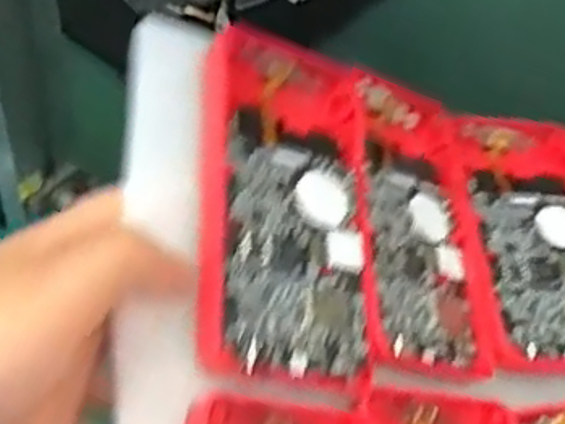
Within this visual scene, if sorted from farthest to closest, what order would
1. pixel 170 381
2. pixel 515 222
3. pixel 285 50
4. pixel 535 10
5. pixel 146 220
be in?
pixel 535 10
pixel 515 222
pixel 285 50
pixel 146 220
pixel 170 381

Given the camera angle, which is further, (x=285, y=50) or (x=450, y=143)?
(x=450, y=143)

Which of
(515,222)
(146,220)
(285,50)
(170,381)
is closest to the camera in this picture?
(170,381)

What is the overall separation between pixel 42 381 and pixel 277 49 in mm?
150

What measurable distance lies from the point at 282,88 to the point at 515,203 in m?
0.120

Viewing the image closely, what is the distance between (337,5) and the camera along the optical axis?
65.4 cm

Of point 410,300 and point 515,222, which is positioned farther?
point 515,222

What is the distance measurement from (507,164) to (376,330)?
13.1 centimetres

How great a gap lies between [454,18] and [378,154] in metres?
0.438

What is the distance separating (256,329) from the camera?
0.293 m

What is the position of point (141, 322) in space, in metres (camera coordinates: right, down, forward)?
(-0.042, 0.033, 0.287)

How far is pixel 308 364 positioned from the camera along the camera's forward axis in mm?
298

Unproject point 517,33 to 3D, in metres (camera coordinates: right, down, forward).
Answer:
(0.189, -0.144, 0.758)

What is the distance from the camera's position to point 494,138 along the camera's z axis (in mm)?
419

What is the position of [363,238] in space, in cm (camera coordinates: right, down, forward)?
(2.8, 0.9, 33.1)

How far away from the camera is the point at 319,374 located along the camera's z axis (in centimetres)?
29.9

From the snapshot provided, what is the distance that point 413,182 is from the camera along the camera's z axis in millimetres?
376

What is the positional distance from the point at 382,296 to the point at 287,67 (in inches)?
3.56

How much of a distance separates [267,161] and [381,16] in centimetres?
39.2

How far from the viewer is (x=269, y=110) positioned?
33.7 cm

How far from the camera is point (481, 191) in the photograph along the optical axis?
0.400m

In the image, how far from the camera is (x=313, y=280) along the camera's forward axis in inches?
12.27

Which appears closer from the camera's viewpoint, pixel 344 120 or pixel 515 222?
pixel 344 120
